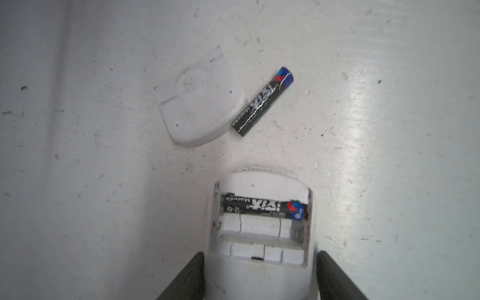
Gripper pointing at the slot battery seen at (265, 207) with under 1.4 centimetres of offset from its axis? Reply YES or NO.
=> NO
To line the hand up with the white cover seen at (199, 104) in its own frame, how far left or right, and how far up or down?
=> left 33 millimetres, up 71 millimetres
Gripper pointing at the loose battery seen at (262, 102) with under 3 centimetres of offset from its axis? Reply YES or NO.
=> NO
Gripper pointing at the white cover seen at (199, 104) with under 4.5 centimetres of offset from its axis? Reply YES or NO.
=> NO
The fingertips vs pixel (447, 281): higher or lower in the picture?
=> higher
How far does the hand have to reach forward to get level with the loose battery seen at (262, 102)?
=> 37 millimetres
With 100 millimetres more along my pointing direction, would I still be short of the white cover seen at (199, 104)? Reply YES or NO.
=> NO
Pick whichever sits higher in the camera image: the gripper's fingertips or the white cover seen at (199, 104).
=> the white cover seen at (199, 104)
